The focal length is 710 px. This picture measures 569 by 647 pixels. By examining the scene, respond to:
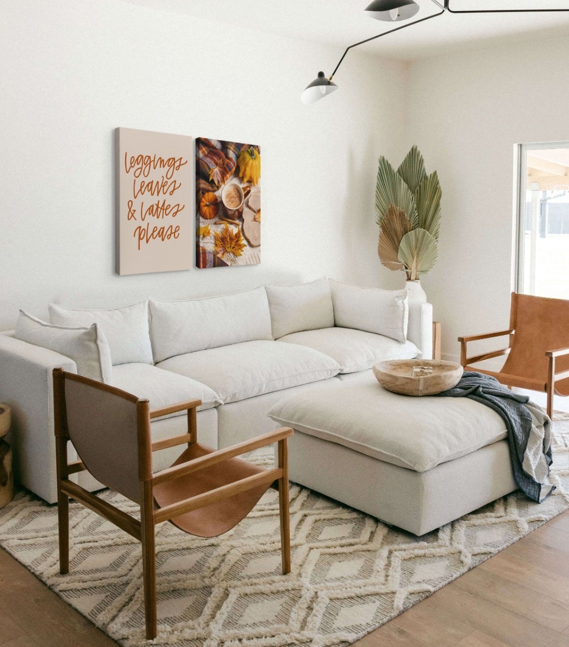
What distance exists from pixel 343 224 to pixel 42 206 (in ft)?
8.36

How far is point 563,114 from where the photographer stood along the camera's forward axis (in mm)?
5228

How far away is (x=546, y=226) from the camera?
5556mm

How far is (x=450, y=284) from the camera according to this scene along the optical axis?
6104mm

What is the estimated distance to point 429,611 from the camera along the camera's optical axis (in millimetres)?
2425

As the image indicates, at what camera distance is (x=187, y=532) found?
2.38 m

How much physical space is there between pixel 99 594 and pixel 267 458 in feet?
4.91

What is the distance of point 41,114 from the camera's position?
4054 millimetres

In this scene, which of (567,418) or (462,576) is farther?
(567,418)

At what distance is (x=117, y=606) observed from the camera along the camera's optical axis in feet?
8.11

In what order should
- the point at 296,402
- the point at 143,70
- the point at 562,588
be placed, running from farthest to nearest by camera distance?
the point at 143,70 → the point at 296,402 → the point at 562,588

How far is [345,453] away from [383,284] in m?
3.37

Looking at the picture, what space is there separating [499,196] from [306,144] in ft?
5.29

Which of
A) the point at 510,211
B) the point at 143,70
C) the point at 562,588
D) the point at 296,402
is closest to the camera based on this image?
the point at 562,588

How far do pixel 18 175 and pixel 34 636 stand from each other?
8.38 feet

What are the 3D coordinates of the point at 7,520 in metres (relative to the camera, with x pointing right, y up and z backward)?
(-1.20, -0.86, -3.16)

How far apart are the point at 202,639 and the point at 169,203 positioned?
2.99 metres

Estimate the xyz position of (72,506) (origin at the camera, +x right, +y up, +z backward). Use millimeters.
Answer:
(-965, -835, -3313)

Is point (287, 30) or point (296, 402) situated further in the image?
point (287, 30)

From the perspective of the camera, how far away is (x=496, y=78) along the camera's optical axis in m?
5.56

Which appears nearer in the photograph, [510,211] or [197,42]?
[197,42]

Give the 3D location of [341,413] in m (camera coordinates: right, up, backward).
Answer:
(0.25, -0.40, -3.18)

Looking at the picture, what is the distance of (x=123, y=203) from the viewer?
4406 mm
